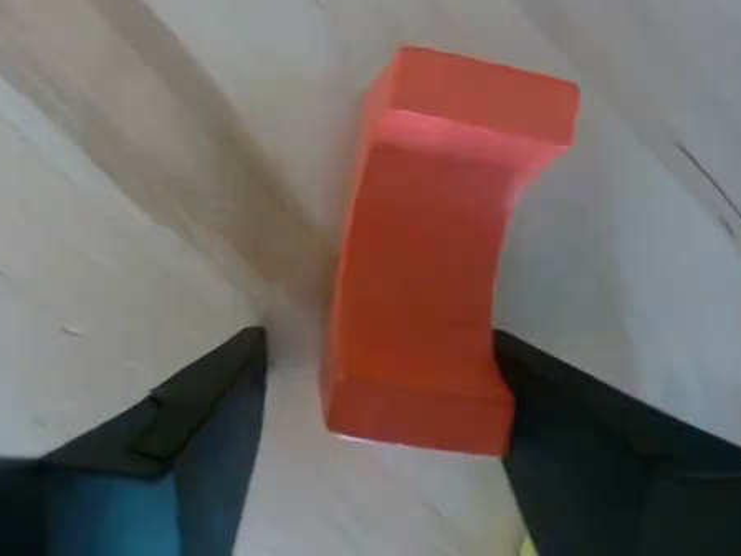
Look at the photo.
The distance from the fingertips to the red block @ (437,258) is 2.6 cm.
